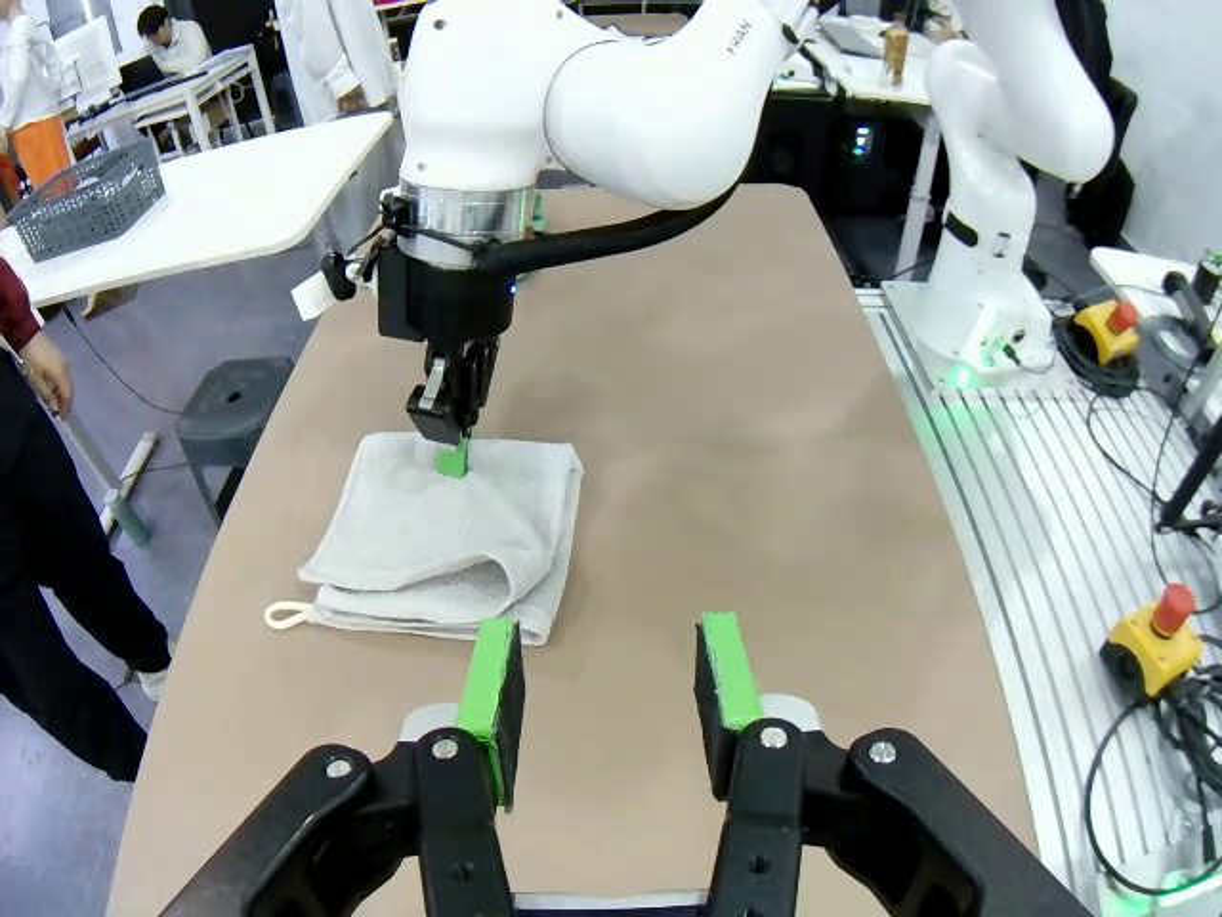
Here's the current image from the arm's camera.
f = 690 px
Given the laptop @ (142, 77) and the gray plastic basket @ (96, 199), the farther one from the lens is the laptop.
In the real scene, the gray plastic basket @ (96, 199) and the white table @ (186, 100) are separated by 238 centimeters, point to point.
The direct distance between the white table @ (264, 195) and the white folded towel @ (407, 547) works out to 88 centimeters.
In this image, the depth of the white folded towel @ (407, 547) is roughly 51 centimeters.
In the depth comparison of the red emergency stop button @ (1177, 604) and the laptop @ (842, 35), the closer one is the red emergency stop button.
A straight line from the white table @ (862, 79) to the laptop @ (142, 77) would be 392 centimeters long.
